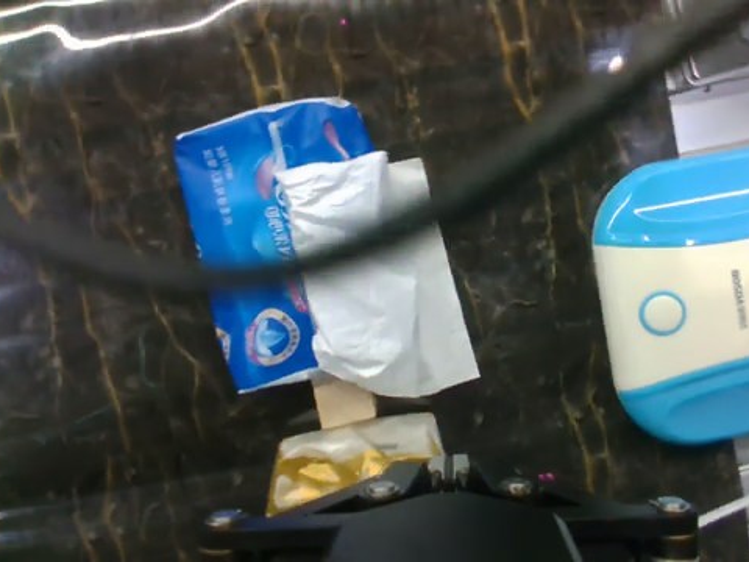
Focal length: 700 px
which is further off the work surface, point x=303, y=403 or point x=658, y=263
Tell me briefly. Point x=658, y=263 is higher.
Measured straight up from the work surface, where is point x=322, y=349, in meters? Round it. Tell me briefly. Its height is 0.05 m.
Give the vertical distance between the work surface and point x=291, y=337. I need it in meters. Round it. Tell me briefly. Its height is 0.05 m.
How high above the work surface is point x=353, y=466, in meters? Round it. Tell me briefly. Its height is 0.05 m.
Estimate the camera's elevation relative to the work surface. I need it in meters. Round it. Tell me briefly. The camera is at 0.43 m.
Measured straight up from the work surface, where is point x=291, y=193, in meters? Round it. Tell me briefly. It's 0.06 m up.
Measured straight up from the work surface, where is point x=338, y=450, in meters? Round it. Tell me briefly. Its height is 0.05 m.
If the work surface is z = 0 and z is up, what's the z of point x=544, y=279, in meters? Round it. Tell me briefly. It's 0.00 m up.
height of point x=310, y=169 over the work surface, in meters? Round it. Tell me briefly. It's 0.06 m up.
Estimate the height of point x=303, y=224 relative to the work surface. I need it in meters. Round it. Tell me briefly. It's 0.06 m up.
